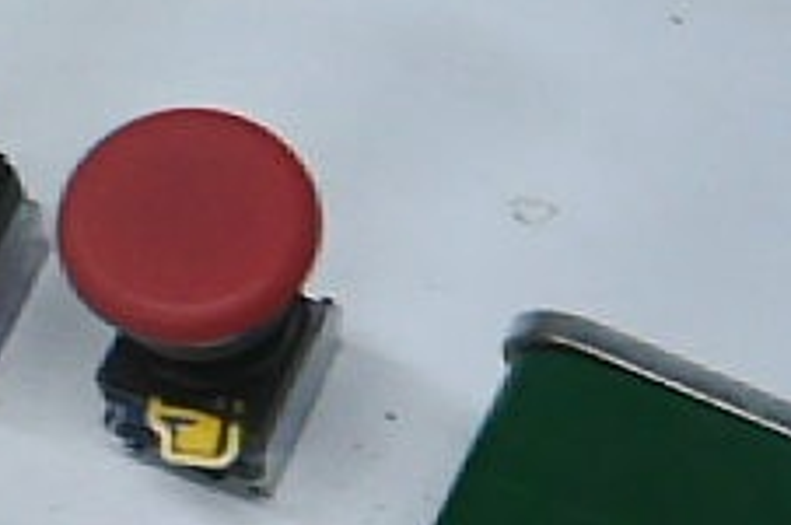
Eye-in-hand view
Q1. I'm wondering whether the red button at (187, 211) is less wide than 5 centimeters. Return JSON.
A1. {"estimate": true}

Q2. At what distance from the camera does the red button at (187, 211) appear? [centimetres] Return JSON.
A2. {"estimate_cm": 25.1}

